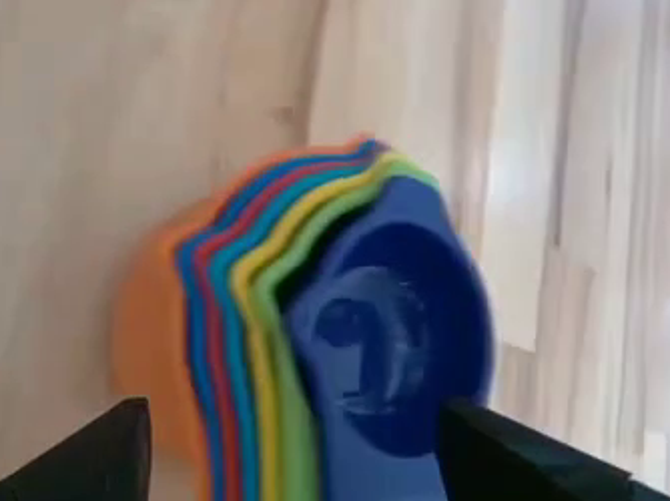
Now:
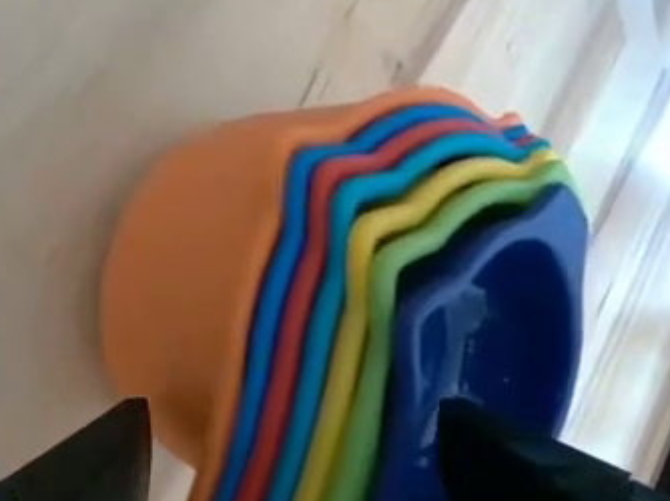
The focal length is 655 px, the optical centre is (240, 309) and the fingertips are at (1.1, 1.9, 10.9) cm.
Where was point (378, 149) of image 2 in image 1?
[236, 218]
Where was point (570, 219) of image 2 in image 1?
[419, 196]
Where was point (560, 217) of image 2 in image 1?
[407, 198]
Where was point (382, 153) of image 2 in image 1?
[239, 220]
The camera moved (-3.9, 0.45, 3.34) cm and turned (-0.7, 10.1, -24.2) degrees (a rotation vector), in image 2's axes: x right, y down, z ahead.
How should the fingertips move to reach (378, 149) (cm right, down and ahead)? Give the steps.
In image 1: (236, 218)
Lens distortion: small
With the camera's turn undone = (236, 218) rotated by (0.7, -10.1, 24.2) degrees = (163, 191)
Disparity in x = 163 - 378 = -215 px
Pixels from centre = 163 - 240 = -77 px
Depth = (focal length × move right - pixels from centre × move ahead) / disparity = (655 × (-3.9) - (-77) × 3.34) / (-215) = (-2554.5 - (-257.18)) / (-215) = -2297.32 / (-215) = 10.7 cm
Right of the camera = (x - centre x) × depth / focal length = (378 - 240) × 10.7 / 655 = 2.3 cm
Down from the camera = (y - centre y) × depth / focal length = (149 - 309) × 10.7 / 655 = -2.6 cm
From the fingertips = (right, down, depth) - fingertips = (2.3, -2.6, 10.7) - (1.1, 1.9, 10.9) = (1.2, -4.5, -0.2) cm
Would closing now pinch that exact spot? no
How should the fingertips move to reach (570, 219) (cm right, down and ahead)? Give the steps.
In image 1: (419, 196)
Lens distortion: small
With the camera's turn undone = (419, 196) rotated by (0.7, -10.1, 24.2) degrees = (334, 249)
Disparity in x = 334 - 570 = -236 px
Pixels from centre = 334 - 240 = 94 px
Depth = (focal length × move right - pixels from centre × move ahead) / disparity = (655 × (-3.9) - 94 × 3.34) / (-236) = (-2554.5 - 313.96) / (-236) = -2868.46 / (-236) = 12.2 cm
Right of the camera = (x - centre x) × depth / focal length = (570 - 240) × 12.2 / 655 = 6.1 cm
Down from the camera = (y - centre y) × depth / focal length = (219 - 309) × 12.2 / 655 = -1.7 cm
From the fingertips = (right, down, depth) - fingertips = (6.1, -1.7, 12.2) - (1.1, 1.9, 10.9) = (5.0, -3.6, 1.3) cm
Would closing now pinch that exact spot? no
